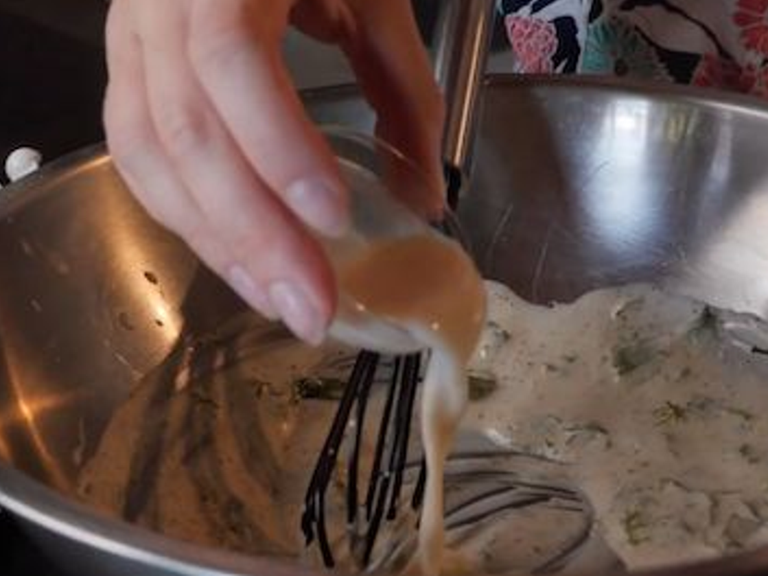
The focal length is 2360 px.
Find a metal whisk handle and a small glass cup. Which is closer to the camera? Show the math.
Metal whisk handle: pixel (466, 38), depth ≈ 84.3 cm
Small glass cup: pixel (373, 220), depth ≈ 66.7 cm
Depths: 66.7 < 84.3
Closer: small glass cup
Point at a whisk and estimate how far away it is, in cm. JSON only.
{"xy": [408, 372], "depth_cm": 79.4}
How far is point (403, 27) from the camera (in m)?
0.725
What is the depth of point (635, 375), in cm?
86.1
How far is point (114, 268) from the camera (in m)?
0.838
